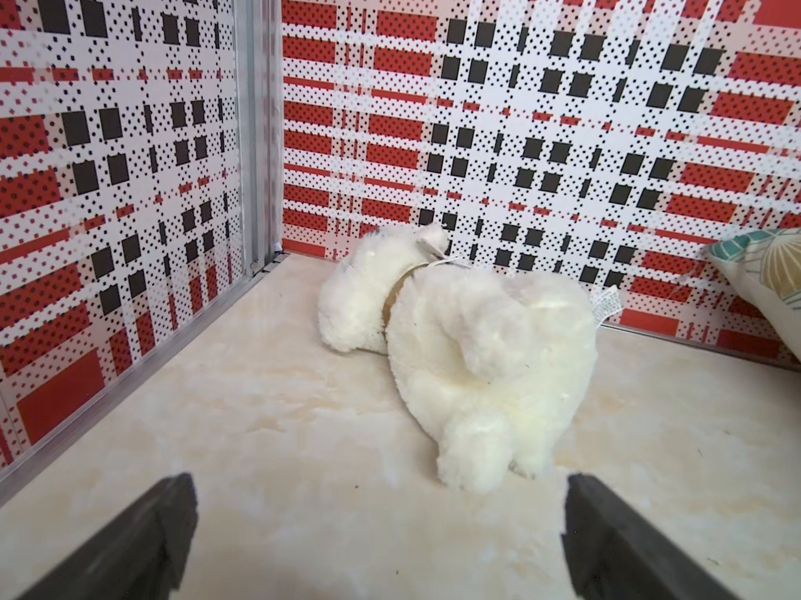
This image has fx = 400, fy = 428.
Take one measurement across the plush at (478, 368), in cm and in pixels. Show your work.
Physical size ≈ 20.9 cm
Edge pixels: (318, 310), (579, 405)
Size in the image = √((579 - 318)² + (405 - 310)²) = 278 px
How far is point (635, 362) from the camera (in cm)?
40.8
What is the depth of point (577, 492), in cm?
9.0
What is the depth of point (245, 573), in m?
0.204
